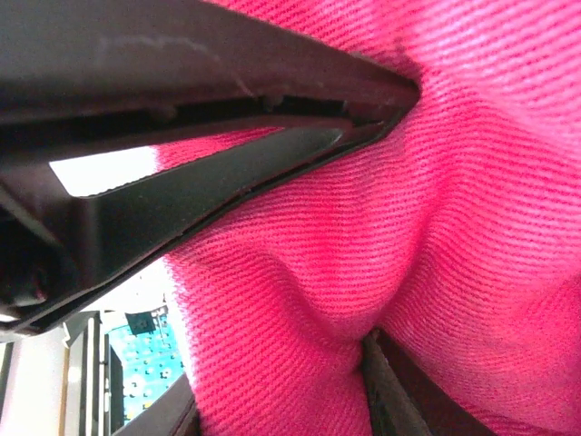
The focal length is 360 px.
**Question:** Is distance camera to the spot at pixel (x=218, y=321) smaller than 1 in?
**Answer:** no

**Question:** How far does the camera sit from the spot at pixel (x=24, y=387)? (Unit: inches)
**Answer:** 131.5 in.

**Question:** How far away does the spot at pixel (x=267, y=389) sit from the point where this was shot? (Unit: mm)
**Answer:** It's 62 mm away.

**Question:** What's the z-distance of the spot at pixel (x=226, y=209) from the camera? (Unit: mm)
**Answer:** Roughly 67 mm.

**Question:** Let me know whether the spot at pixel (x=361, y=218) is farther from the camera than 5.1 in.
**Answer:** no

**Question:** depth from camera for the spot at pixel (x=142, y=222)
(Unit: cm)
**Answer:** I'd say 6.6 cm.

